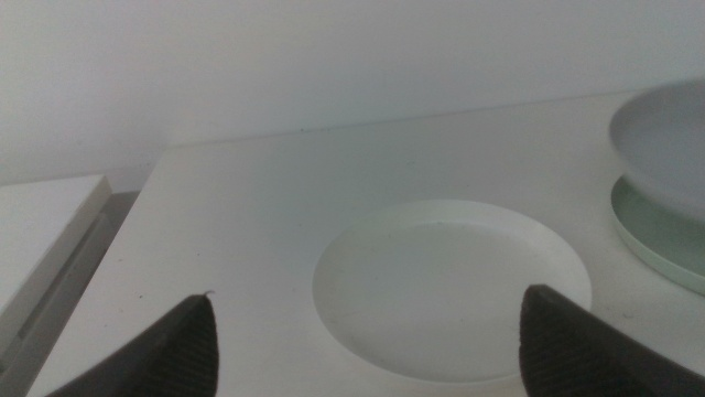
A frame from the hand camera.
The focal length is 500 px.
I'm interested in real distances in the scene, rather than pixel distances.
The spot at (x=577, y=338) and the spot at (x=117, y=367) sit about 81 millimetres from each other.
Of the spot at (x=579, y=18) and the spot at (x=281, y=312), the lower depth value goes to the spot at (x=281, y=312).
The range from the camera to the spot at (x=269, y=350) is 318 millimetres.
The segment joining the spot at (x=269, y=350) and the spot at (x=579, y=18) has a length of 500 millimetres.
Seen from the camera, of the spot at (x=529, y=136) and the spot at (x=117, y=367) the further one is the spot at (x=529, y=136).
